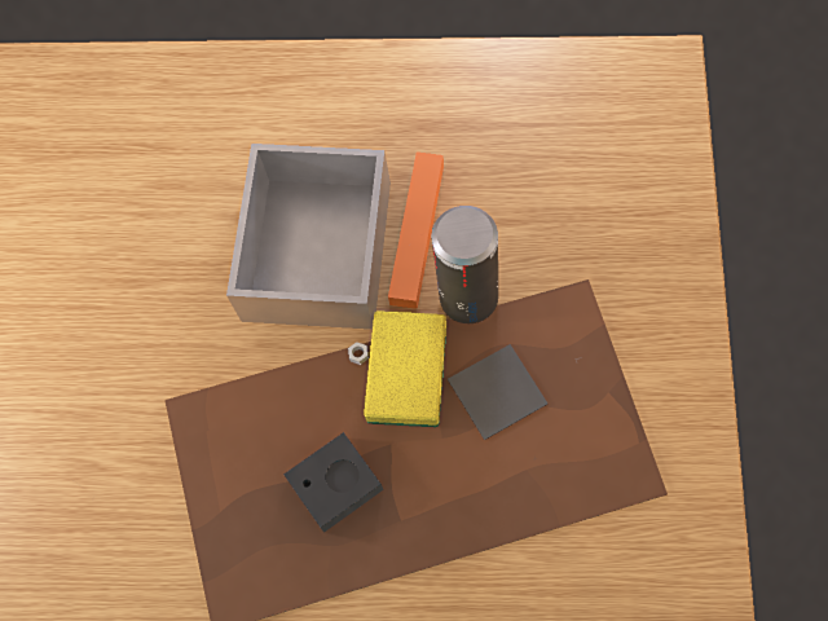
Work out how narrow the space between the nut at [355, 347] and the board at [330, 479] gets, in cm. 7 cm
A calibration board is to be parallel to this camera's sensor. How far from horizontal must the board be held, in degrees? 23°
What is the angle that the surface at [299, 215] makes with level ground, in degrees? 0°
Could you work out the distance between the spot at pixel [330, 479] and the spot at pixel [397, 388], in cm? 9 cm
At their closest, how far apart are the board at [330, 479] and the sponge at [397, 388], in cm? 2 cm
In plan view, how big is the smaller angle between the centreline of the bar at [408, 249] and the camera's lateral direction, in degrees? 80°
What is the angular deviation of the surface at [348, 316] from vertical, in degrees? 0°
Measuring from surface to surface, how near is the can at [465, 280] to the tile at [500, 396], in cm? 3 cm
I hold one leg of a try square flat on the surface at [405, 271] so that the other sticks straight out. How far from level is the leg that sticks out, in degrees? 90°
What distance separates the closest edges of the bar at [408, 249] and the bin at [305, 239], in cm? 1 cm
